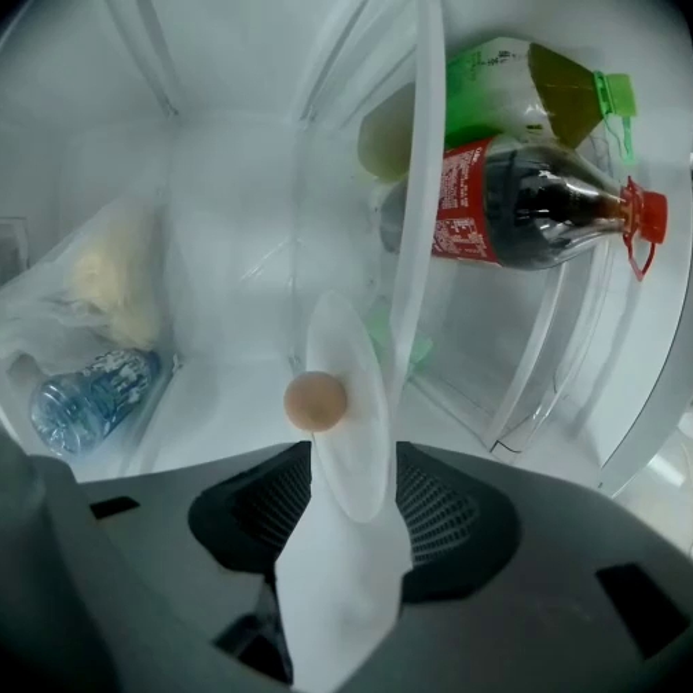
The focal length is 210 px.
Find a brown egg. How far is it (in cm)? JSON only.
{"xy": [316, 402], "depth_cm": 12.7}
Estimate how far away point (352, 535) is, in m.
0.124
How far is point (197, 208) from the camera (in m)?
0.217
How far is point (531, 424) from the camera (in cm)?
19.4
